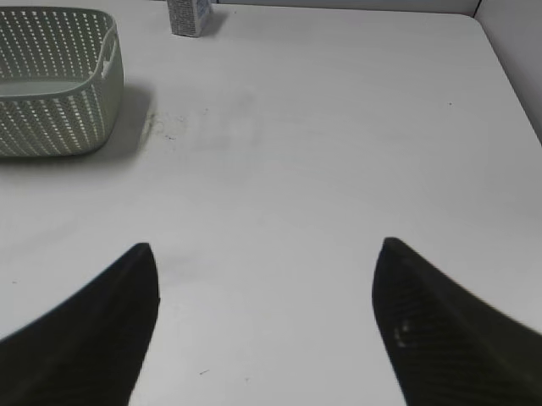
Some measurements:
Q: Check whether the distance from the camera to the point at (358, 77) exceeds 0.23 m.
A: yep
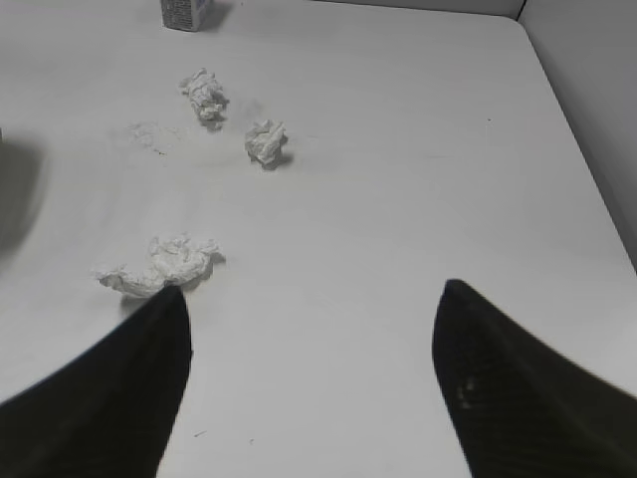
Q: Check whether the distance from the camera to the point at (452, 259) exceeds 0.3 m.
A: yep
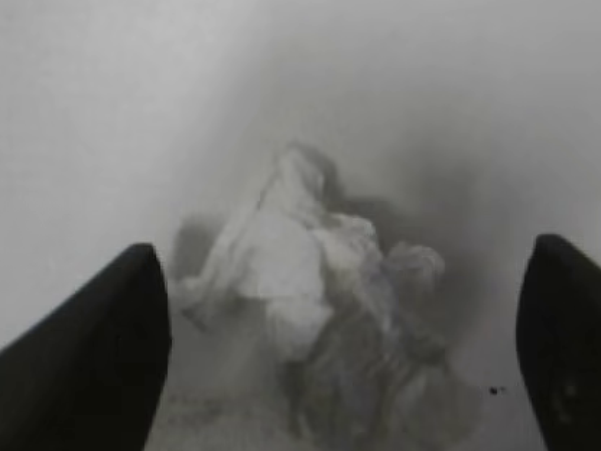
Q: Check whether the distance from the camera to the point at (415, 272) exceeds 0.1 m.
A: yep
